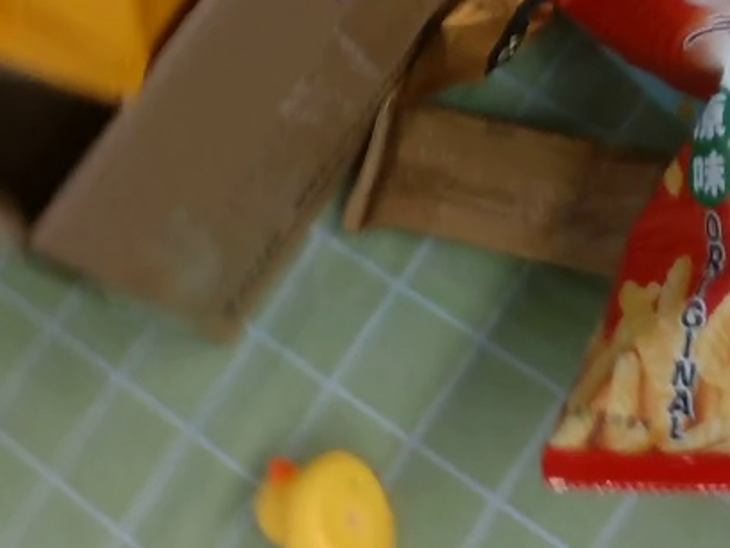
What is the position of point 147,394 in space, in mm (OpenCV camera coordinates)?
(-90, 51, 455)

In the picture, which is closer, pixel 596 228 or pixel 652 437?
pixel 652 437

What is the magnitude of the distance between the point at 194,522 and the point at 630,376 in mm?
200

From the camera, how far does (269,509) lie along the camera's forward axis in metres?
0.401

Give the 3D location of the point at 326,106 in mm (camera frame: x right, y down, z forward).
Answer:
(-14, -60, 389)

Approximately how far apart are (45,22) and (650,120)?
0.230m

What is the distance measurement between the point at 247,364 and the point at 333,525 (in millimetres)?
89

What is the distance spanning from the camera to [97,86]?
321mm

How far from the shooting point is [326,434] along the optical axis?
1.416 ft

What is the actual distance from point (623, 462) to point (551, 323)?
11.0cm

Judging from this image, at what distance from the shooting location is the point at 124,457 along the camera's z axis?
450 millimetres

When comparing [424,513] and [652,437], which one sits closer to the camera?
[652,437]

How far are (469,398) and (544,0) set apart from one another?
154mm

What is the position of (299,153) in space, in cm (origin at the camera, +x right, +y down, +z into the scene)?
(-2.4, -4.4, 39.4)

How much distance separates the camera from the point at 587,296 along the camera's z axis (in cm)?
42.1

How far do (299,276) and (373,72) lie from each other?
3.72 inches

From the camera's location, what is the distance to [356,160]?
17.56 inches

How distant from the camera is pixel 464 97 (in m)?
0.450

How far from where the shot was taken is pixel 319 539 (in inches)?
15.14

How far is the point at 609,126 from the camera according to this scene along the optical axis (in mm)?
430

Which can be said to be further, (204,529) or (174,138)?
(204,529)
